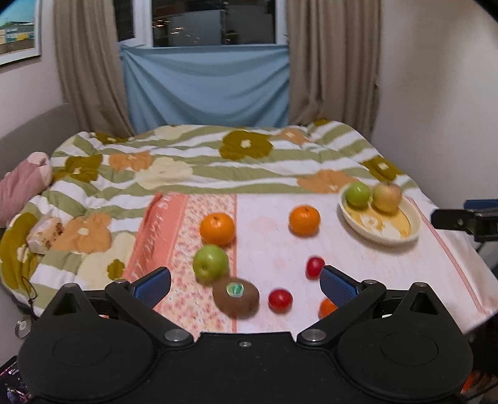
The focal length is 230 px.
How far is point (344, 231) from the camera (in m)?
0.43
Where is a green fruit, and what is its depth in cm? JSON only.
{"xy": [357, 195], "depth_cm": 45.3}
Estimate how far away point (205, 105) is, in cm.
148.0
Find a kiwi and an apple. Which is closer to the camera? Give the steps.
Kiwi: pixel (236, 296), depth ≈ 28.1 cm
Apple: pixel (210, 264), depth ≈ 31.7 cm
Comparison: 28.1 < 31.7
Answer: kiwi
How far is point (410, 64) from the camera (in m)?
0.86
